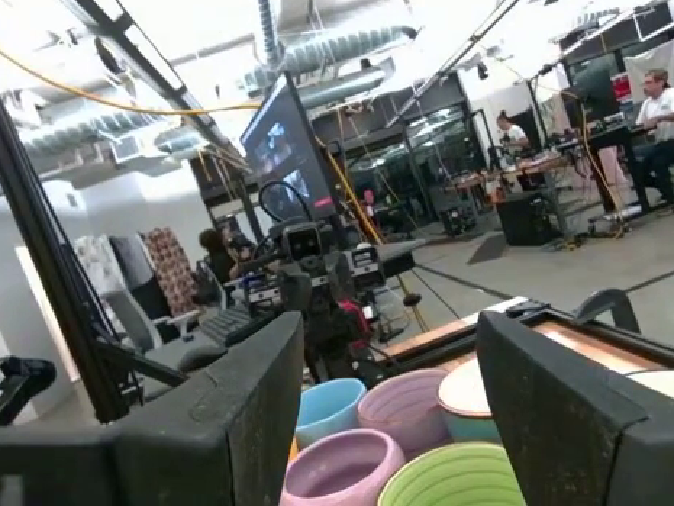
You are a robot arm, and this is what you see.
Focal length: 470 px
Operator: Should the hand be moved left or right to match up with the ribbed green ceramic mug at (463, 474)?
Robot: Right
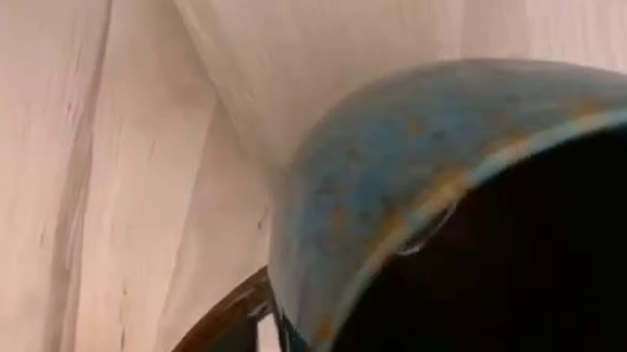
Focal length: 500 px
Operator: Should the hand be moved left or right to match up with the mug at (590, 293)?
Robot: Right
